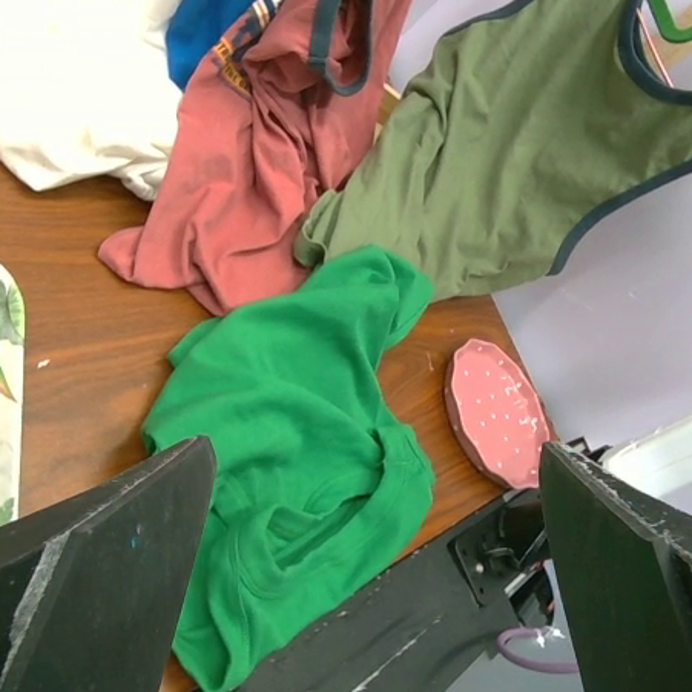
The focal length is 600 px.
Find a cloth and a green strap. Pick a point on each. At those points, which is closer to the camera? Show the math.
Cloth: pixel (539, 121), depth ≈ 71.3 cm
Green strap: pixel (324, 13), depth ≈ 45.7 cm
Depths: 45.7 < 71.3
Closer: green strap
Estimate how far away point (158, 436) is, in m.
0.371
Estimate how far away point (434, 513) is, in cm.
60.2
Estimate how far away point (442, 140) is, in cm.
69.0
